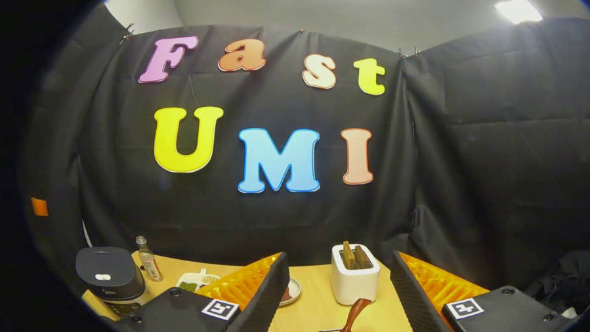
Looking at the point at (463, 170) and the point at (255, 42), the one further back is the point at (255, 42).
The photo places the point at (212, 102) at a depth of 89 centimeters.
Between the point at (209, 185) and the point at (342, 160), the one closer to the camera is the point at (209, 185).
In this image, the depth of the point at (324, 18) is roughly 105 centimeters.
